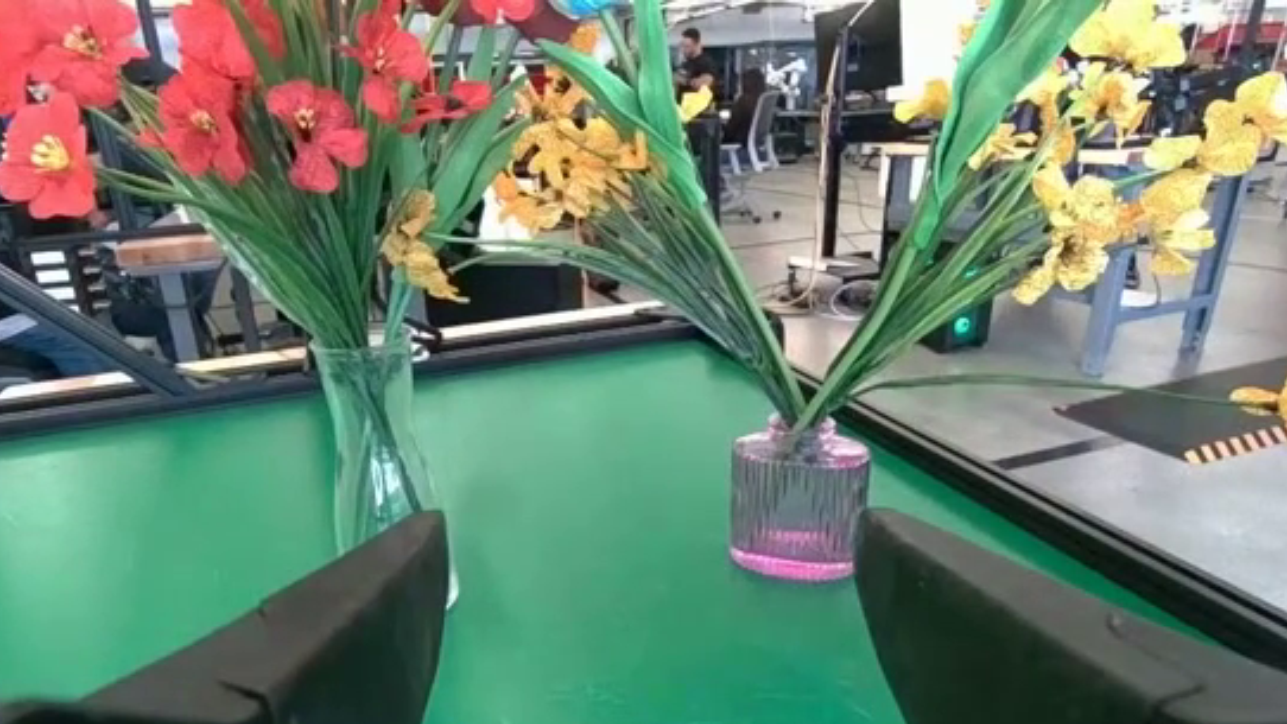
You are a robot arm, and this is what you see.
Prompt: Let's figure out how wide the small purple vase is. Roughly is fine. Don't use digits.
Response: seven centimetres

